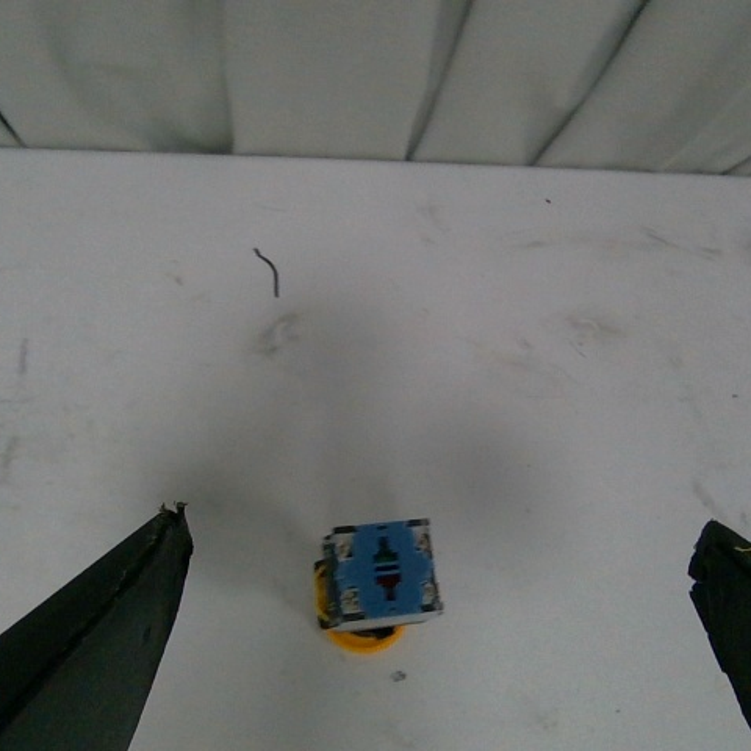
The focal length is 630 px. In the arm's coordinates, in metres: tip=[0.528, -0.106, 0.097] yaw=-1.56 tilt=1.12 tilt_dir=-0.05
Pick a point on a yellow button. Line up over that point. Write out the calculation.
Yellow button: pixel (382, 578)
Where the gripper would land: (337, 682)
Gap right in the image ≈ 0.006 m
Gap up in the image ≈ 0.019 m
Image right, in the arm's axes = (cos(yaw), sin(yaw)) = (cos(-1.56), sin(-1.56)) = (0.011, -1.000)
Image up, in the arm's axes = (-sin(yaw), cos(yaw)) = (1.000, 0.011)
Move = gap right · image right + gap up · image up = 0.006 · (0.011, -1.000) + 0.019 · (1.000, 0.011) = (0.019, -0.006) m
Target = tip + move = (0.528, -0.106) + (0.019, -0.006) = (0.547, -0.112) m
Length of the move = √(0.019² + (-0.006)²) = 0.01992 m
Lined up before the move (within 0.02 m)? 0.01992 < 0.02, so yes
